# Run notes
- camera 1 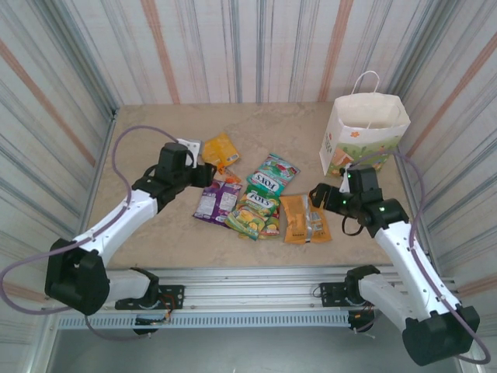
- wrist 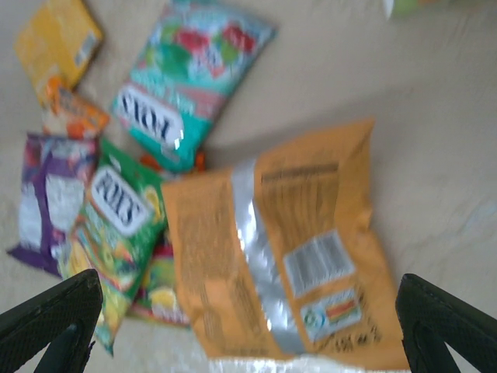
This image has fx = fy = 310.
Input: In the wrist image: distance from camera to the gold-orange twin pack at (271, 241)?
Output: approximately 0.189 metres
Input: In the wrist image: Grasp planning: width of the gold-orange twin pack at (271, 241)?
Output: approximately 0.143 metres
